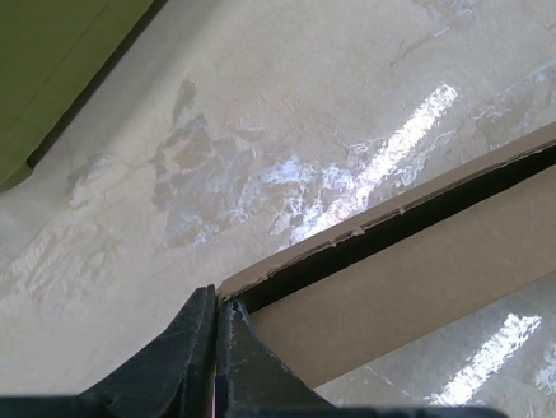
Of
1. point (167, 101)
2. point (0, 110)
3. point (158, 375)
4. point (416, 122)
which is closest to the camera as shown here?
point (158, 375)

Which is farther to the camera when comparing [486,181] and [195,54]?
[195,54]

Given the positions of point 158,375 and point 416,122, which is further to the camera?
point 416,122

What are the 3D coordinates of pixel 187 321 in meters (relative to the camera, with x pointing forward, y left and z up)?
(0.113, 0.021, -0.026)

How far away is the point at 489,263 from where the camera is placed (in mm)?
159

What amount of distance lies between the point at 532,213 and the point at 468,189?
21 millimetres

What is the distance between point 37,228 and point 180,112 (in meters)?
0.128

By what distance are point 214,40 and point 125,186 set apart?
0.388ft

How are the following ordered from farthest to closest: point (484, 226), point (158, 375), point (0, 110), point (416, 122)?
point (416, 122), point (0, 110), point (484, 226), point (158, 375)

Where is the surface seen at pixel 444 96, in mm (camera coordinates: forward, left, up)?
(314, -102, 69)

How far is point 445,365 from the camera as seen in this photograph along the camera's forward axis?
0.930 ft

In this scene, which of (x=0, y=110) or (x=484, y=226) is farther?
(x=0, y=110)

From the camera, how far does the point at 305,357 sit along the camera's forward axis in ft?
0.507

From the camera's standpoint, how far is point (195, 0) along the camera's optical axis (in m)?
0.352

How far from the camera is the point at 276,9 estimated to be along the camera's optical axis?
34.2 cm

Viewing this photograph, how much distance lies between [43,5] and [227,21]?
0.130 m

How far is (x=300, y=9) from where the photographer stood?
33.9 cm

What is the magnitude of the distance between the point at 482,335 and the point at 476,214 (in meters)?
0.151

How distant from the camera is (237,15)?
1.131 ft

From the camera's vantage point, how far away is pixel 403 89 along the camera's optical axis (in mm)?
318

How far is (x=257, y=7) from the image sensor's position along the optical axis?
0.344 metres

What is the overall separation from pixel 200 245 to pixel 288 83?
0.121 meters

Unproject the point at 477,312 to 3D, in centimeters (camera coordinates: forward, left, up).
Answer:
(28.7, -11.3, -5.9)
